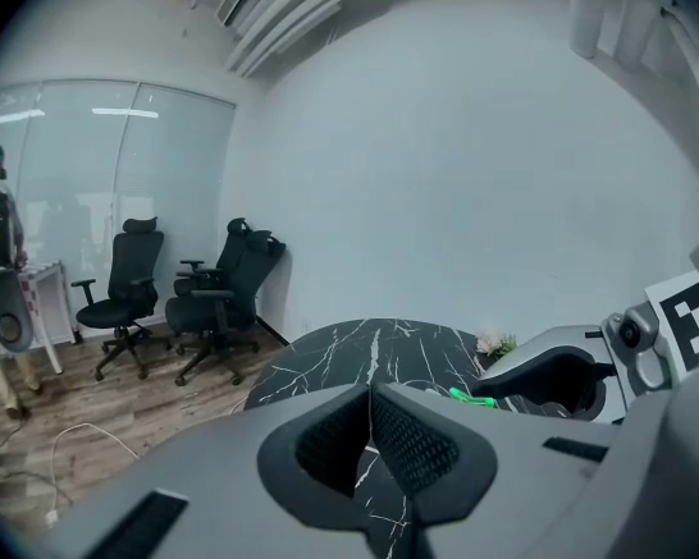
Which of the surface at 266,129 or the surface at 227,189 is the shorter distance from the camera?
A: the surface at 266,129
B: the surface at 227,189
A
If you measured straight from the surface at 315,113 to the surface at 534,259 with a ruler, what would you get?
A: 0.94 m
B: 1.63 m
B
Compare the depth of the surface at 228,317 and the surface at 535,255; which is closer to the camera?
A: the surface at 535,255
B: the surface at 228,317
A
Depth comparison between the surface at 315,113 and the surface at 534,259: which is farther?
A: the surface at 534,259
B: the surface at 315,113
B
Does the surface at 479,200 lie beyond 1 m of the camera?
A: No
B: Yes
A
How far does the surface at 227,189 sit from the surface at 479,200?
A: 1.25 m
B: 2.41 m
B
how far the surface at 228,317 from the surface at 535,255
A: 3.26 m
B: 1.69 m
B
